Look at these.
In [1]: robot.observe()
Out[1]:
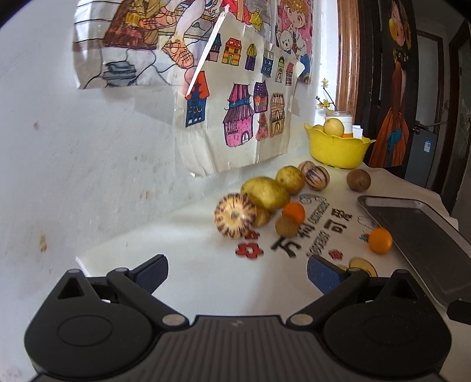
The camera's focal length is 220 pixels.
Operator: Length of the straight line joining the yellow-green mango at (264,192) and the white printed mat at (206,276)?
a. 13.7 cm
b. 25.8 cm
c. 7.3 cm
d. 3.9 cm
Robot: a. 13.7 cm
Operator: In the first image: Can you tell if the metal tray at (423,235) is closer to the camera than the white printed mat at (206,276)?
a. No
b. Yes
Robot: a. No
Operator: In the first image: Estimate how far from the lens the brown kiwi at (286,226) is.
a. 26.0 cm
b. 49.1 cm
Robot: a. 26.0 cm
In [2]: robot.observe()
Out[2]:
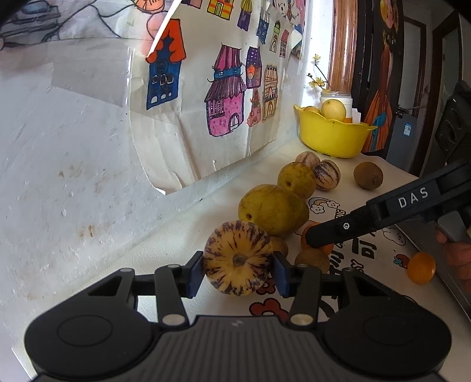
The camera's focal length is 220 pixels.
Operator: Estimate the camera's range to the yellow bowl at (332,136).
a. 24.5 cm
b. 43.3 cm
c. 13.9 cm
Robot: b. 43.3 cm
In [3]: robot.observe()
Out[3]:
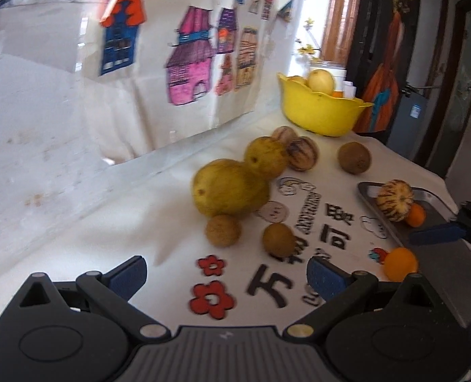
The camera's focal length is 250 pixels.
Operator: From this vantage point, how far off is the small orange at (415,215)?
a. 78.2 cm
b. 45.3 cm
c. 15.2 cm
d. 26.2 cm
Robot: d. 26.2 cm
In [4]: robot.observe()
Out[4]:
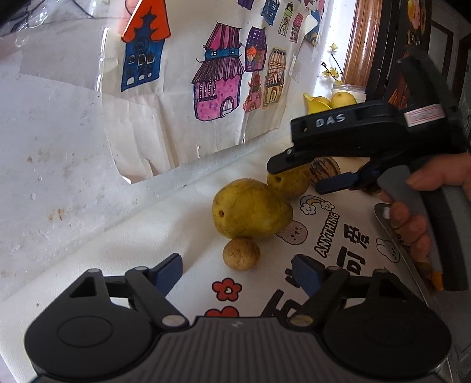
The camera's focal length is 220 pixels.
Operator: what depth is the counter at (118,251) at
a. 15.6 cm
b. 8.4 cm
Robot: a. 15.6 cm
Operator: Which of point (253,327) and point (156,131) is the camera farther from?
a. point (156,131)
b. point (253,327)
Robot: a. point (156,131)
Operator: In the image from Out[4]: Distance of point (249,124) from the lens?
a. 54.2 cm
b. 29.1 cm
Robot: b. 29.1 cm
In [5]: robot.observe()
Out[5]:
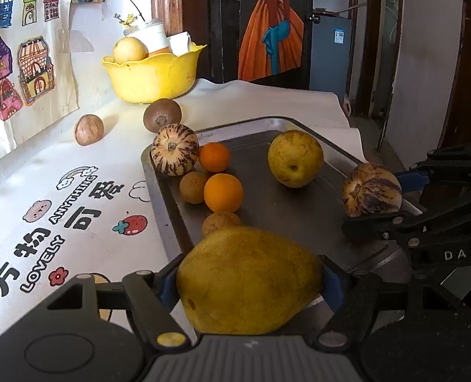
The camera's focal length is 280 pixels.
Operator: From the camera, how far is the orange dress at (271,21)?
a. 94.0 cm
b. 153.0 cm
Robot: a. 94.0 cm
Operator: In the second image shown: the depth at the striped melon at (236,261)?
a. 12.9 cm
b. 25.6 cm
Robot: a. 12.9 cm
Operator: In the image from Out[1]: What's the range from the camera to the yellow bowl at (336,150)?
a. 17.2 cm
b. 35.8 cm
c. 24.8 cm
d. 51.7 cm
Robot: d. 51.7 cm
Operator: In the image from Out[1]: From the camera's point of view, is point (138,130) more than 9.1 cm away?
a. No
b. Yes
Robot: b. Yes
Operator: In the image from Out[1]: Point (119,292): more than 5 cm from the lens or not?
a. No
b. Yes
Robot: b. Yes
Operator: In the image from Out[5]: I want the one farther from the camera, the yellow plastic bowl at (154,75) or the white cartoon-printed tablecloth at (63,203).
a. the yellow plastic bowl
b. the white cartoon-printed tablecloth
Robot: a. the yellow plastic bowl
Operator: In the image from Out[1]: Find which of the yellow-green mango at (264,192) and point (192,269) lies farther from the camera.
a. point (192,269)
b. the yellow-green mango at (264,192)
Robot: b. the yellow-green mango at (264,192)
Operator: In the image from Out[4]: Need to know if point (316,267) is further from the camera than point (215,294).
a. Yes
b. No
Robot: b. No
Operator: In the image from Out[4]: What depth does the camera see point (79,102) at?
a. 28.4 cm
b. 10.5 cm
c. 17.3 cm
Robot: b. 10.5 cm
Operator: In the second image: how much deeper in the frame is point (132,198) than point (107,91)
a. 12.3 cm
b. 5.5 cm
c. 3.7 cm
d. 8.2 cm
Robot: b. 5.5 cm
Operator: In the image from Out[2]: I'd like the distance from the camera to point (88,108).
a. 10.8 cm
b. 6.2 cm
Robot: a. 10.8 cm
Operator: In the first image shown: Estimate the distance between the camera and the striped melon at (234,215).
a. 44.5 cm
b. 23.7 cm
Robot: b. 23.7 cm
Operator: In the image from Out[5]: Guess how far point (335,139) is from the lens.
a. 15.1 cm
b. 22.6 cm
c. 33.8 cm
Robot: c. 33.8 cm
